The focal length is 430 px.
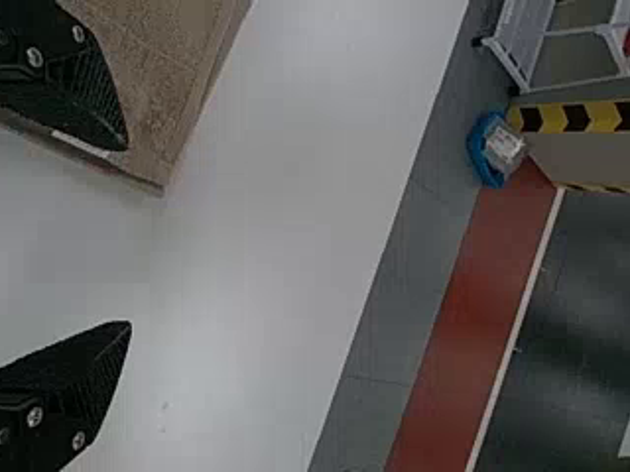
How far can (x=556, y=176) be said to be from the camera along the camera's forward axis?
2480mm

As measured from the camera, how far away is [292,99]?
0.309 meters

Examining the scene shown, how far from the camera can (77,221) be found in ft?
0.753

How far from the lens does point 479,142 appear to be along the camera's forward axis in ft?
6.249

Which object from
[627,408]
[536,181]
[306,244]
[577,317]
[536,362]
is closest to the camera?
[306,244]

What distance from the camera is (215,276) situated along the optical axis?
293mm

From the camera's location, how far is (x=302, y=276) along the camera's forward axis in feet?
1.128

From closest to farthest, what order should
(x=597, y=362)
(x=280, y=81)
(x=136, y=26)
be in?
1. (x=136, y=26)
2. (x=280, y=81)
3. (x=597, y=362)

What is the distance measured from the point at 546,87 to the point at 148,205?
7.099ft

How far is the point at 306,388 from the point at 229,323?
106 mm

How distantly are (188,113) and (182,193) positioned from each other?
5.0 cm

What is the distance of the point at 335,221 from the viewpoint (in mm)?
358

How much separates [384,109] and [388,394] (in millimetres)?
1720

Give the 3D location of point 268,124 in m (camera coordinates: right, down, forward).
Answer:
(-0.033, -0.079, 0.300)

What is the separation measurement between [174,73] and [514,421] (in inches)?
126.82

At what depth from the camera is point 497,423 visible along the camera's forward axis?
2670mm

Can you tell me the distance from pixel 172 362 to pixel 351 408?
5.192ft

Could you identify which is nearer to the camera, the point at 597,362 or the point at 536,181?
the point at 536,181

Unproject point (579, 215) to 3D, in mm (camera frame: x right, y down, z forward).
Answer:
(1787, -141, 2985)

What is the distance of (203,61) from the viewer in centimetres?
25.5

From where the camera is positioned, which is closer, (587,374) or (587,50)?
(587,50)

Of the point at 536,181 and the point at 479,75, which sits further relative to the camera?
the point at 536,181

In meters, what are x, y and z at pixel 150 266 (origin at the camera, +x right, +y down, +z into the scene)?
(-0.103, 0.019, 0.261)
